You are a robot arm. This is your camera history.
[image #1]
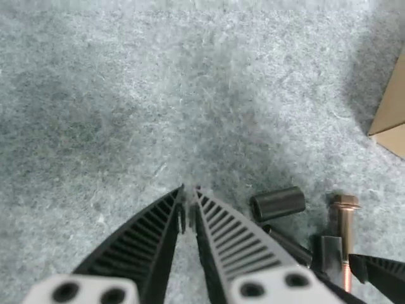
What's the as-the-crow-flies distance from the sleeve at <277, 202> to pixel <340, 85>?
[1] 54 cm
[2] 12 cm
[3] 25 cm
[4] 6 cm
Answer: [2] 12 cm
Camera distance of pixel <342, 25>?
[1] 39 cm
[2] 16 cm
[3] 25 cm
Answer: [3] 25 cm
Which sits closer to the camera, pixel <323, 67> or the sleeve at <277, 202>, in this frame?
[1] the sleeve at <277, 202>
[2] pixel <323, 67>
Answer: [1] the sleeve at <277, 202>
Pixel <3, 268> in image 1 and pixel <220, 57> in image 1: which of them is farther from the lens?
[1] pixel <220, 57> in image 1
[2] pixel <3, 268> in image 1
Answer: [1] pixel <220, 57> in image 1
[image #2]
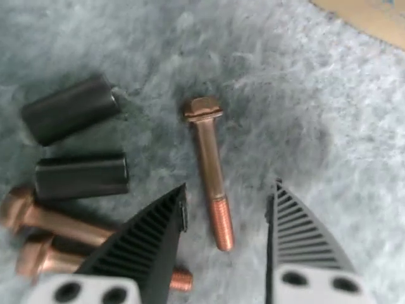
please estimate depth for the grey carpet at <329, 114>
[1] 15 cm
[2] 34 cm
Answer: [1] 15 cm
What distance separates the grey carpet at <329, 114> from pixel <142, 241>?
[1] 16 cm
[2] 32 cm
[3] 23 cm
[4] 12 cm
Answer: [4] 12 cm
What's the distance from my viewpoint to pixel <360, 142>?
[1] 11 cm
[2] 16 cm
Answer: [2] 16 cm
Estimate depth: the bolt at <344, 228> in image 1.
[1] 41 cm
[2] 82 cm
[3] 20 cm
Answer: [3] 20 cm
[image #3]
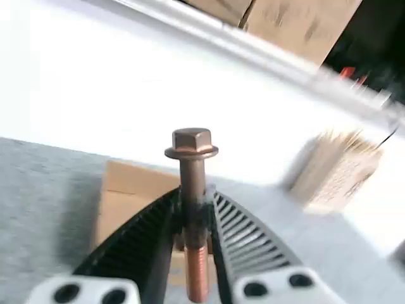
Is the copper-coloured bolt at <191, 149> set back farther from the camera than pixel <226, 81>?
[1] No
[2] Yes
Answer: [1] No
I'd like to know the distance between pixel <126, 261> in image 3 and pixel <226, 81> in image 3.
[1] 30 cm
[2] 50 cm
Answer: [2] 50 cm
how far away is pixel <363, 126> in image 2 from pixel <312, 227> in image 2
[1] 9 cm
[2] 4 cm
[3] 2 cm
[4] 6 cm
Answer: [1] 9 cm
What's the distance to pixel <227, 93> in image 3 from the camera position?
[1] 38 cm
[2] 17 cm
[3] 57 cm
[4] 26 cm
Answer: [3] 57 cm
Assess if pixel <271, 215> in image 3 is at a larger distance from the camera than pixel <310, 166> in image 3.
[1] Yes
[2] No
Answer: [2] No
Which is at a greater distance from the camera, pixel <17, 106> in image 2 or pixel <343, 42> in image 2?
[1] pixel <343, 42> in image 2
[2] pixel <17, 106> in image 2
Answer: [1] pixel <343, 42> in image 2
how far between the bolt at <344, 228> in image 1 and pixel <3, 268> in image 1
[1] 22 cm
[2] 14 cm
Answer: [1] 22 cm
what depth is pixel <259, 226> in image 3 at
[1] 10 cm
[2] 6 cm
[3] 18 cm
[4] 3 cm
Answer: [1] 10 cm
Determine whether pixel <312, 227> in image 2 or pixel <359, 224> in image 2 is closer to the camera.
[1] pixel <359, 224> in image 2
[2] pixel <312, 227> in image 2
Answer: [2] pixel <312, 227> in image 2
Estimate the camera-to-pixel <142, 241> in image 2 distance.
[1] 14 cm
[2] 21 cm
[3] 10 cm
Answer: [3] 10 cm
